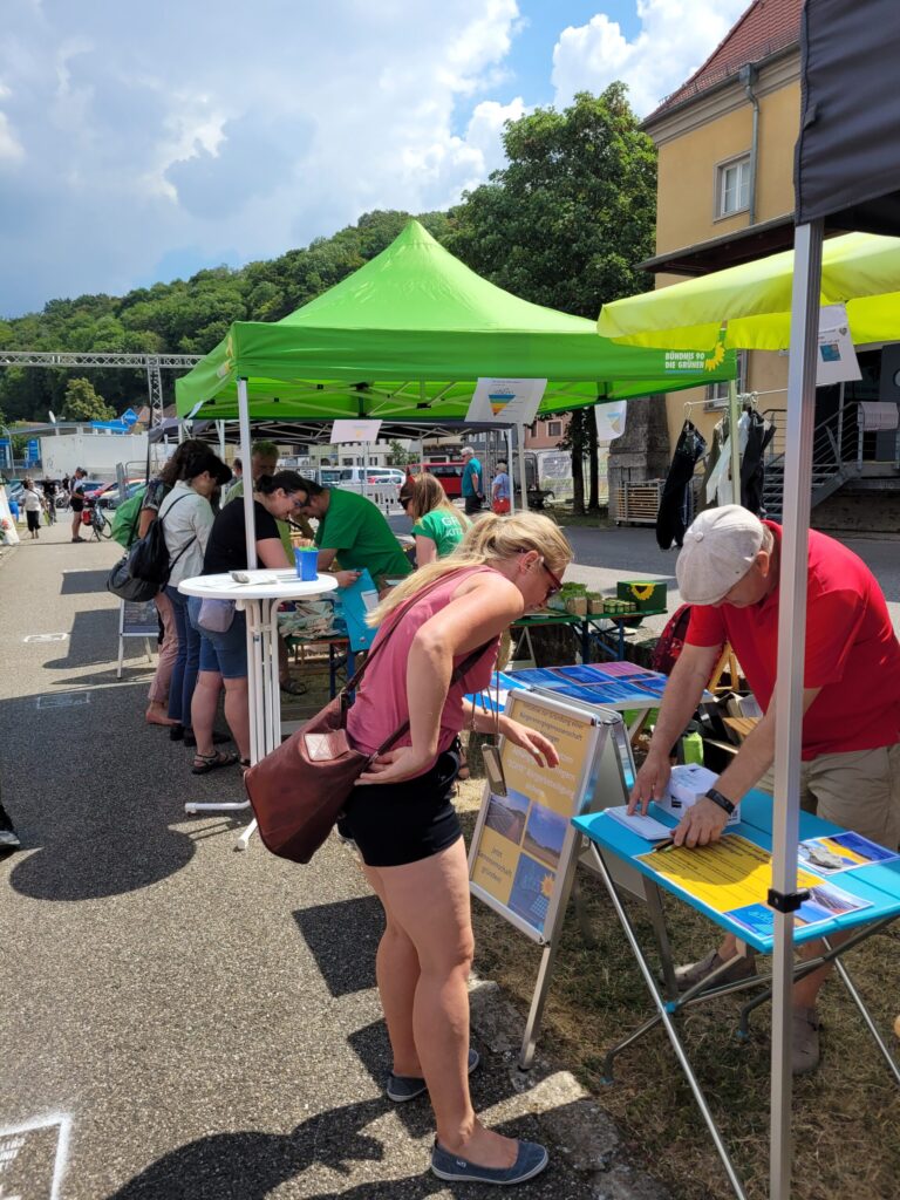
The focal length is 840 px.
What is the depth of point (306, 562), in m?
4.348
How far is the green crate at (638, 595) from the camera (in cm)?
609.0
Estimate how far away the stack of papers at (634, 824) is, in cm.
217.8
